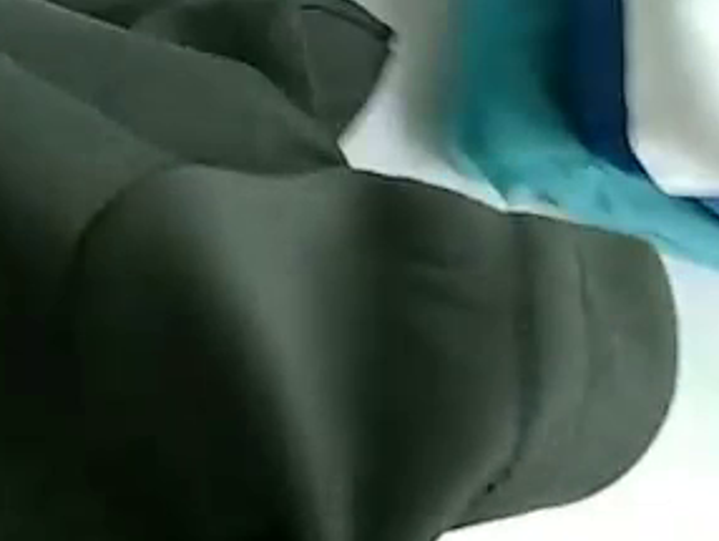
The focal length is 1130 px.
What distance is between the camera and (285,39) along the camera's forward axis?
231mm

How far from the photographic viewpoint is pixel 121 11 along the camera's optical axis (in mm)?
233

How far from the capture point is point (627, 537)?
0.829 ft

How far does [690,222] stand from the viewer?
233 mm

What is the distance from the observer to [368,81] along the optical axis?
253 mm

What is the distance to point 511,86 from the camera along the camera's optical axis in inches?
9.24

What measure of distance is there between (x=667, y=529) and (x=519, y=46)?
11.3cm

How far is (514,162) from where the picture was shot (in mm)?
228

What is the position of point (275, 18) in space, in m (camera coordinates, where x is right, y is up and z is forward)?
(-0.016, 0.049, 0.231)

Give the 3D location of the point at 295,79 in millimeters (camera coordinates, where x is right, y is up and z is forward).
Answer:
(-13, 37, 230)

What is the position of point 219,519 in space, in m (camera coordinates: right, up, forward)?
(-0.017, -0.030, 0.137)

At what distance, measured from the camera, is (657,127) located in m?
0.184

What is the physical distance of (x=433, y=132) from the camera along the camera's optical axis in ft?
0.847
